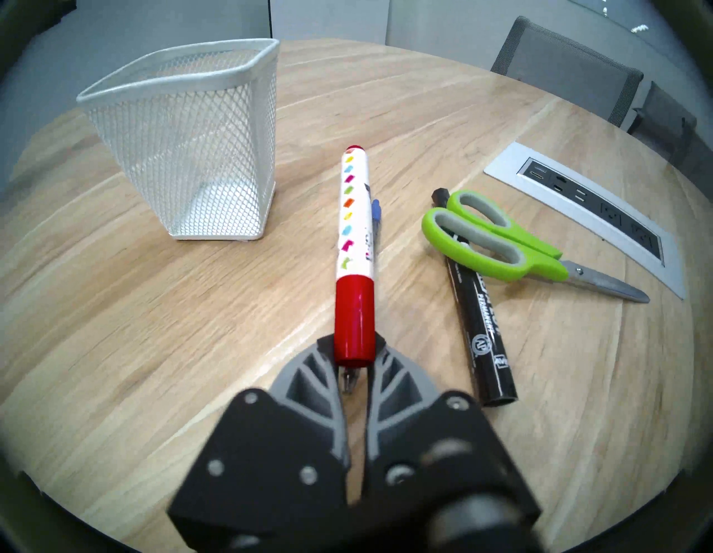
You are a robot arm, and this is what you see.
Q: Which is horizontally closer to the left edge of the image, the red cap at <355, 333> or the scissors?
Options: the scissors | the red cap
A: the red cap
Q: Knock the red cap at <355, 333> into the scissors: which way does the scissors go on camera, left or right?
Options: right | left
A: right
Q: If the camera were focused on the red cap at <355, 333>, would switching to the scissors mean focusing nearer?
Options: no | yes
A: no
